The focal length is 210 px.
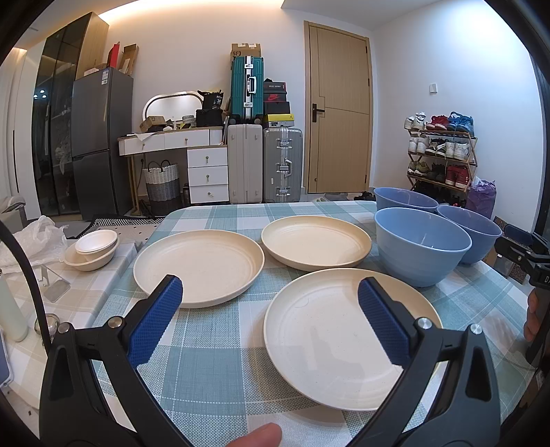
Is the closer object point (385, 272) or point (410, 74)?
point (385, 272)

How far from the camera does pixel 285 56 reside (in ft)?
5.936

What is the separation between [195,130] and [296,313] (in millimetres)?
1721

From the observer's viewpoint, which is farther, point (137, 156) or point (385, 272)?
point (137, 156)

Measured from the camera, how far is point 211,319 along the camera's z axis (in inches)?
8.65

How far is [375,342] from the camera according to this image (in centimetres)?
17.7

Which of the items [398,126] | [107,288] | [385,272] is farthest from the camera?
[398,126]

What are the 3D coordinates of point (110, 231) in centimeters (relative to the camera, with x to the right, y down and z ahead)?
(-46.4, 2.9, 47.2)

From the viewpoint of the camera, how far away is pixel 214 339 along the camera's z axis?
7.59 inches

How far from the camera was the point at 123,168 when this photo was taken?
1615mm

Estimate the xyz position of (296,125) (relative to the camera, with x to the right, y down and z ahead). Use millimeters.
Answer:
(240, -1071, 2166)

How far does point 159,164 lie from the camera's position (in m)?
1.931

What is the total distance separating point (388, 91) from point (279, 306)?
2.784 metres

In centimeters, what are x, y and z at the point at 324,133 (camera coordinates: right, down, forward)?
(57.8, -103.4, 227.2)

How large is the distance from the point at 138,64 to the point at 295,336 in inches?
104.63

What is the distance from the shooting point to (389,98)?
1.973m

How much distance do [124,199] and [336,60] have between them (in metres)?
2.812

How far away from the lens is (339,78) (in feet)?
6.658

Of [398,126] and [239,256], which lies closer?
[239,256]

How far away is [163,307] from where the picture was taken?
8.1 centimetres

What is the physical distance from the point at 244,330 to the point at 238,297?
0.190 ft

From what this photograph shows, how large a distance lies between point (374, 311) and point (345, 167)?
2655 millimetres

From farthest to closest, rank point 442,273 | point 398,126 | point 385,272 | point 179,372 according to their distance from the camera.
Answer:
1. point 398,126
2. point 385,272
3. point 442,273
4. point 179,372
